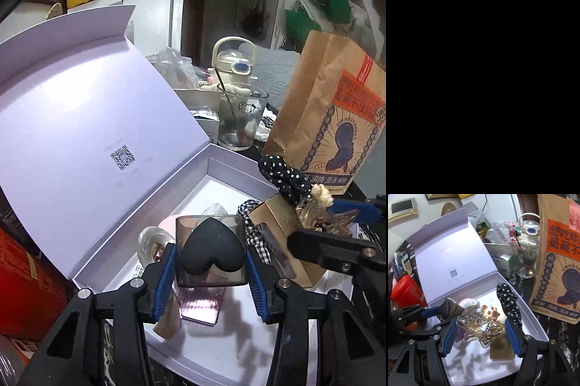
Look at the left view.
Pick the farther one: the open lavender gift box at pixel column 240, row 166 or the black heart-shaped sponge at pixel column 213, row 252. Looks like the open lavender gift box.
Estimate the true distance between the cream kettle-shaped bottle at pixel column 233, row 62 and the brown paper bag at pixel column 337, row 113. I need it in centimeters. Approximately 22.9 centimeters.
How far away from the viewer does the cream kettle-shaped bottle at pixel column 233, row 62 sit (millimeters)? 282 millimeters or so.
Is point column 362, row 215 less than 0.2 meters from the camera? yes
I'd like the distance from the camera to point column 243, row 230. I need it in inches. 4.2 inches.
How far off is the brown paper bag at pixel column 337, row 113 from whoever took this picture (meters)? Its depth is about 0.143 meters.
